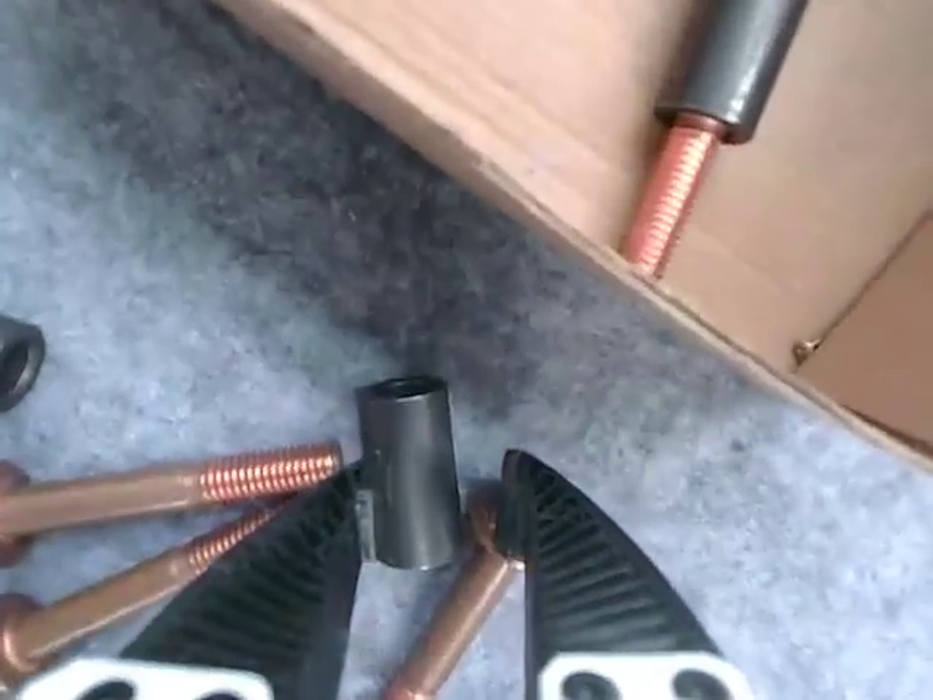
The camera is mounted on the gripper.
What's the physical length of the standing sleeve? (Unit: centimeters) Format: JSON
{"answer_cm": 3.3}
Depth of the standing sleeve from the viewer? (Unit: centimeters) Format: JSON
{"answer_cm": 10.9}
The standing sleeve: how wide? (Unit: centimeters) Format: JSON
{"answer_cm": 1.7}
